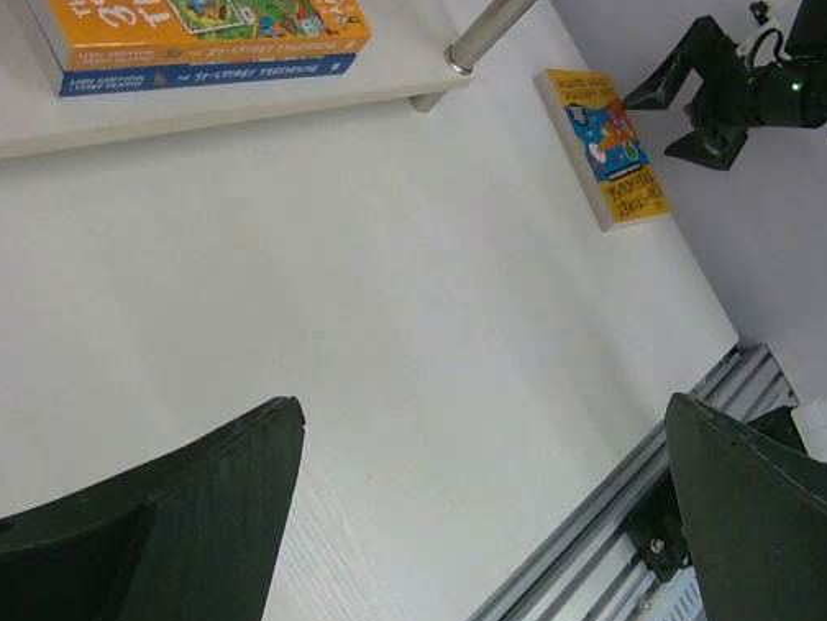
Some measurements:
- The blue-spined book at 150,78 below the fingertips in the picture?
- No.
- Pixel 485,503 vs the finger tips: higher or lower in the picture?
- Lower.
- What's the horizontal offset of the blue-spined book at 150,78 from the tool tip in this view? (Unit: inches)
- Left 7.6 in.
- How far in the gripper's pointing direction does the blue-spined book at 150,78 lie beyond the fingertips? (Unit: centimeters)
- Around 26.3 cm.
